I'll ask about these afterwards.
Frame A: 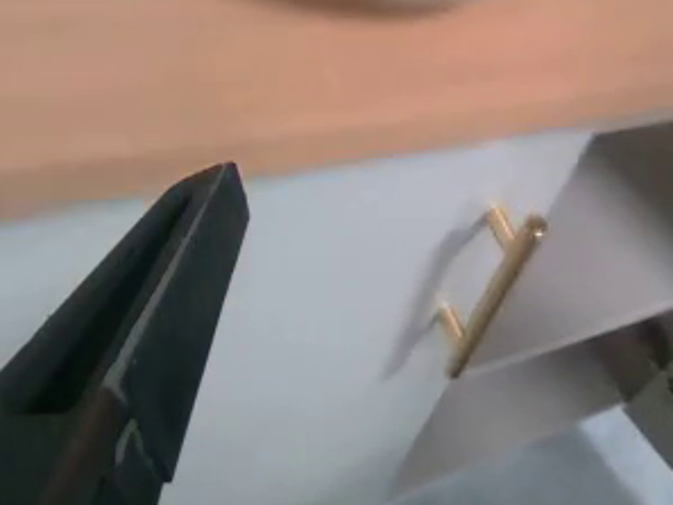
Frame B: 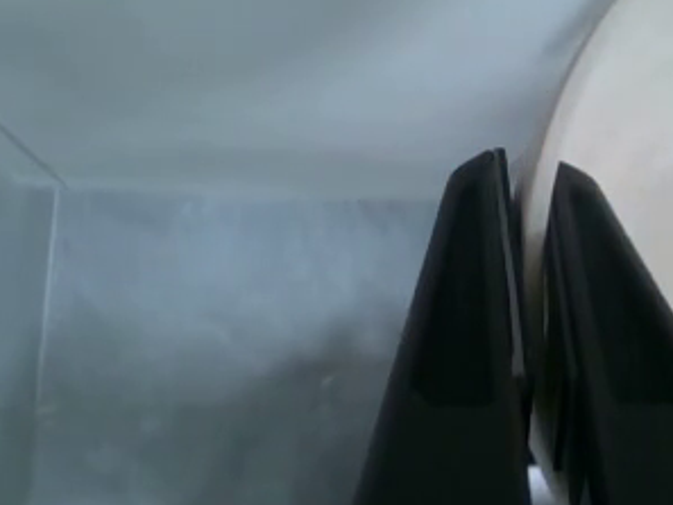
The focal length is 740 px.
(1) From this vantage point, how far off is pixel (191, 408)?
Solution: 85.4 centimeters.
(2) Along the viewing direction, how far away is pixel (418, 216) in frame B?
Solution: 87.5 centimeters.
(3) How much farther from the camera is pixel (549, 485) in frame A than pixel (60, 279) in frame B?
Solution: 13.4 centimeters.
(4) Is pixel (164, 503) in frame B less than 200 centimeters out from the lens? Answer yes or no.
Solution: Yes.
